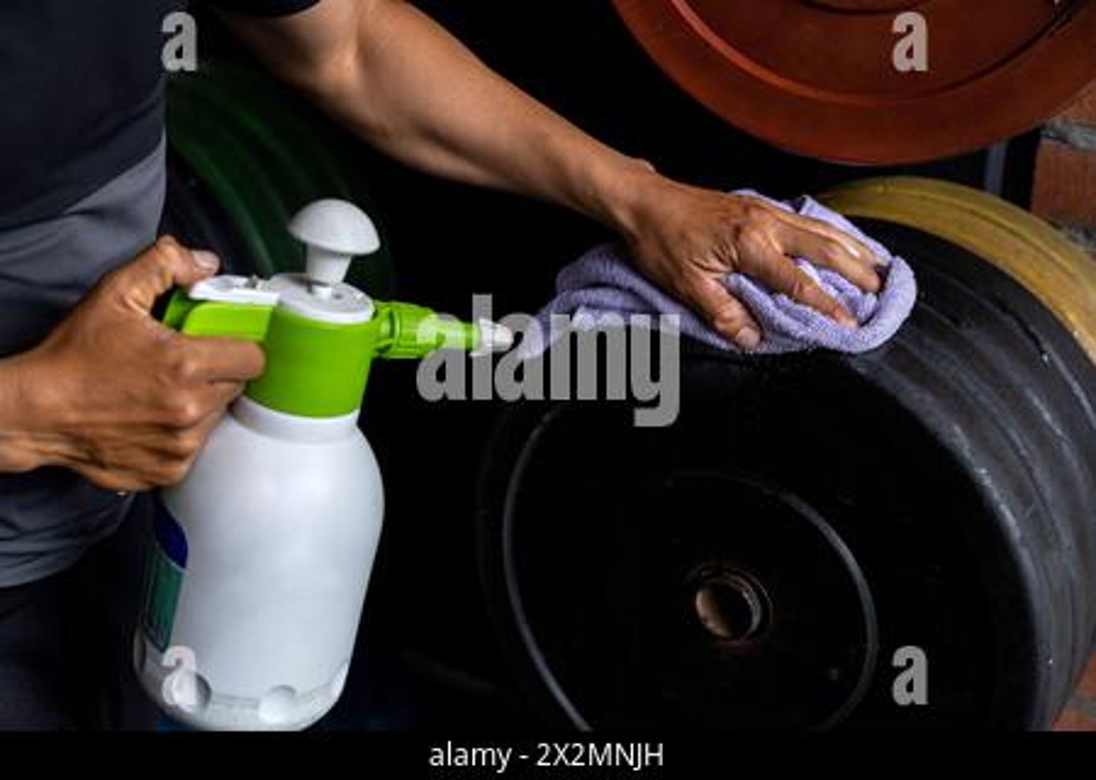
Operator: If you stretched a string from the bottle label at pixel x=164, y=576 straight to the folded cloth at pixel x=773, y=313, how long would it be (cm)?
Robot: 38.0
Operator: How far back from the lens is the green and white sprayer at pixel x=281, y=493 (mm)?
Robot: 1160
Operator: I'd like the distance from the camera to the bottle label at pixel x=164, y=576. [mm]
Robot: 1196
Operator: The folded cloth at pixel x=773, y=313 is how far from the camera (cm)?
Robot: 126.1
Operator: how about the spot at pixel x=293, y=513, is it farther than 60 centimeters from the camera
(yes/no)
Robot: yes
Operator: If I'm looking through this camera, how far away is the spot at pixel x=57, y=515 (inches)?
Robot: 49.4
